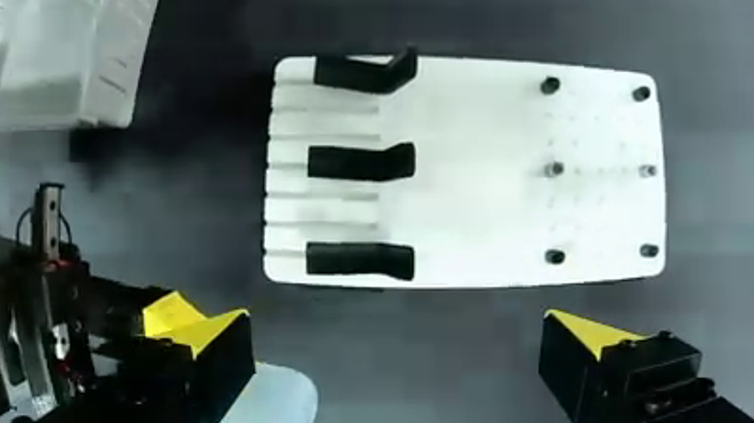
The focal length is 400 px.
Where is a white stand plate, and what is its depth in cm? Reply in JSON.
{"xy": [484, 212], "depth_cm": 26.7}
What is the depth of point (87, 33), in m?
0.20
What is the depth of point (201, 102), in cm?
28.1
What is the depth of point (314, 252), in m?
0.24
